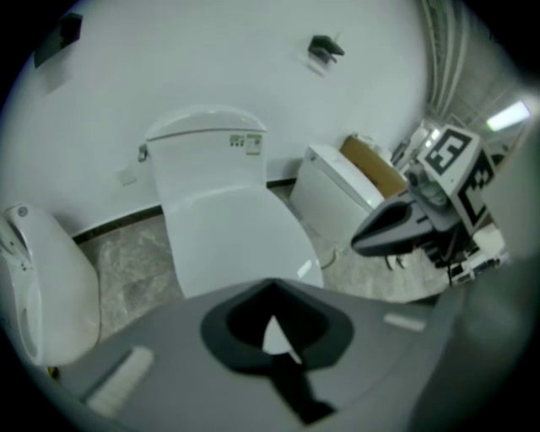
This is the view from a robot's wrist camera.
[request] If I'm looking through this camera, how far away is the spot at pixel (292, 153)?
[reply] 937 millimetres.
[request] How far does the spot at pixel (274, 201) sit from the spot at pixel (335, 235)?
[reply] 673 millimetres.
[request] Depth comparison between the spot at pixel (280, 121) and the spot at pixel (206, 111): which is farther?
[reply] The spot at pixel (280, 121).
[request] how far between the spot at pixel (280, 121) and the spot at pixel (206, 111)
[reply] 556 millimetres.
[request] i need the depth for the spot at pixel (333, 144)
[reply] 1081 millimetres.
[request] How far are the spot at pixel (333, 144) and the spot at pixel (292, 153) from each other?
[reply] 514 millimetres.
[request] What's the depth to the spot at pixel (274, 201)?
[reply] 421 millimetres.
[request] The spot at pixel (335, 235) is how far from the camera?
[reply] 874 millimetres.
